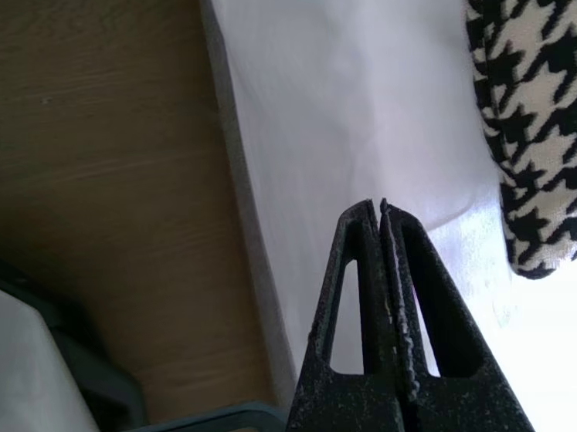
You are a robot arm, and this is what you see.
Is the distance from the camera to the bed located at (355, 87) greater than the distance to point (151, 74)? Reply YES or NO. NO
